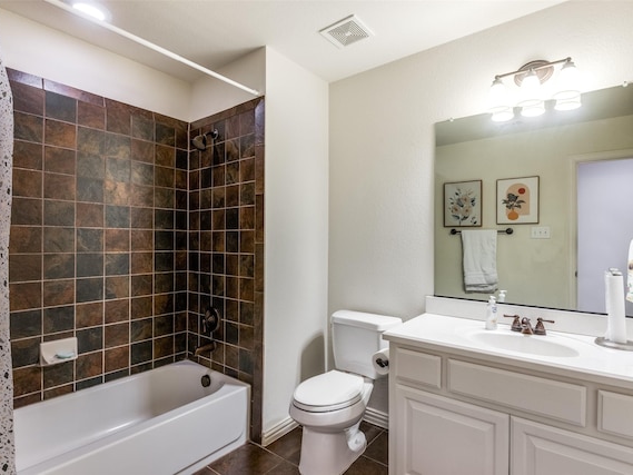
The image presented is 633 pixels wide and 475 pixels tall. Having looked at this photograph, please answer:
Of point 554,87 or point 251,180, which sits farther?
point 251,180

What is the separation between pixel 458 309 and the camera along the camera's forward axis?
1968mm

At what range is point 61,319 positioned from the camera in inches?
82.4

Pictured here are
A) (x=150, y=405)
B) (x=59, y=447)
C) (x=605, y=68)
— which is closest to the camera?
(x=605, y=68)

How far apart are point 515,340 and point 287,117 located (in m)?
1.86

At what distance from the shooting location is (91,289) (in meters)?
2.22

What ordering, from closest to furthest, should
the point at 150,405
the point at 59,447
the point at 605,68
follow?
1. the point at 605,68
2. the point at 59,447
3. the point at 150,405

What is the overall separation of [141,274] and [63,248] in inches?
19.3

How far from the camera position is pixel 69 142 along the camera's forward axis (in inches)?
83.7

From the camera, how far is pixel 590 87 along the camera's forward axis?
161 cm

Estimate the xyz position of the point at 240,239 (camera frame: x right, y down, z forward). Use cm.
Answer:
(-50, 1, 228)

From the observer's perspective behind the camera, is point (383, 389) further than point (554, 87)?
Yes

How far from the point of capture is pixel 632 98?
1.50 meters

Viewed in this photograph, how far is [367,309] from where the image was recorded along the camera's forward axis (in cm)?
237

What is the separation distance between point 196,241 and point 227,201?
19.1 inches

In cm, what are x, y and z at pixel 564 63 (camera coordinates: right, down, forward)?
(121, -84, 161)

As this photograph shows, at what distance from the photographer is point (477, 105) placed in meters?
1.92

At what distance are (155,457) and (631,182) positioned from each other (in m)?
2.61

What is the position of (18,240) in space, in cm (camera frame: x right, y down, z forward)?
(-163, 2, 194)

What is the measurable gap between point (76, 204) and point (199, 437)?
1.57 m

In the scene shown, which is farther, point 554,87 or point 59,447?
point 59,447

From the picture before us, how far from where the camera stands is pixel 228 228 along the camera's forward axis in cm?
237

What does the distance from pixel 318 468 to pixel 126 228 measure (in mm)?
1916
